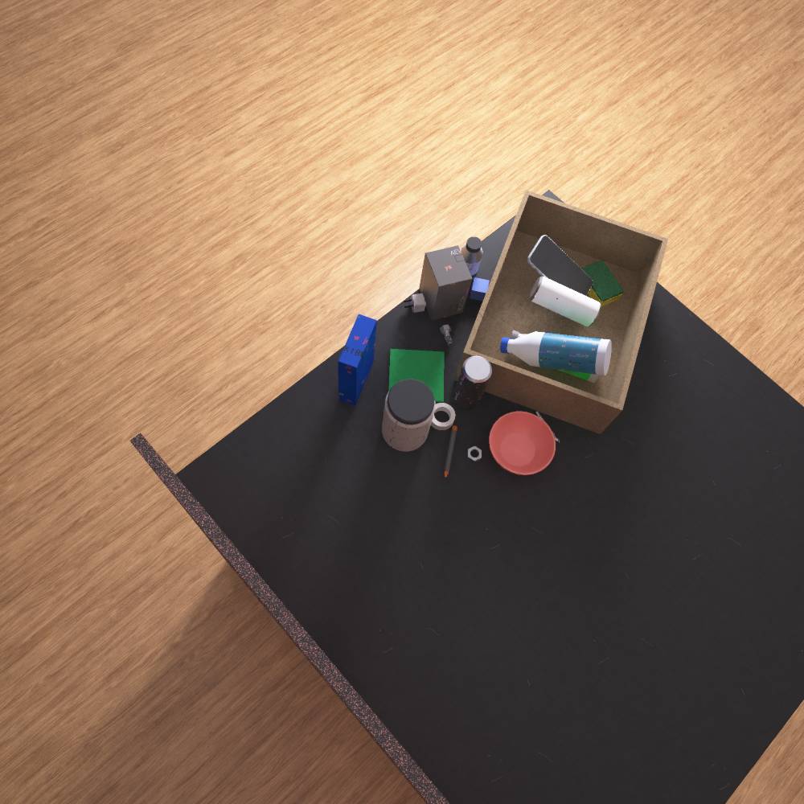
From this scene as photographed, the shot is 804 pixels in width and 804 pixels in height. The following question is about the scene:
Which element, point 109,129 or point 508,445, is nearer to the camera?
point 508,445

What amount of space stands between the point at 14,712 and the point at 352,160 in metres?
2.00

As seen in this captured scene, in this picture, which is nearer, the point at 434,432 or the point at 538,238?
the point at 434,432

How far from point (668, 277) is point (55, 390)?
2032mm

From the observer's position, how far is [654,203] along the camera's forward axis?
2.60 meters

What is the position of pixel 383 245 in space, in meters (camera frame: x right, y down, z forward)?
(-0.062, -0.535, 2.449)

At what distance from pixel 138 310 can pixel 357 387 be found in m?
1.27

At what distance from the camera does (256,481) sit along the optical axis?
4.249ft

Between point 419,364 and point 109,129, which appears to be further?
point 109,129

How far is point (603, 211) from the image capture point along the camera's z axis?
257.4 cm

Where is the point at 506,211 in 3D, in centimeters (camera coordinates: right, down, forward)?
(37.2, -67.5, 254.3)

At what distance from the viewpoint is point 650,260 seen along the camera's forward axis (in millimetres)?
1483

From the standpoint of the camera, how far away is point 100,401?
7.066ft

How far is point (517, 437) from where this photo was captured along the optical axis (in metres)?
1.36

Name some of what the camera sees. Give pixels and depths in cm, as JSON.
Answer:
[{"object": "bowl", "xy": [522, 443], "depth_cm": 135.7}]

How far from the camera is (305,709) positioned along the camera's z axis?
1.86 meters

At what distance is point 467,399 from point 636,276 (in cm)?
50.2

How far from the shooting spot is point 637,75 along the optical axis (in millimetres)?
2857
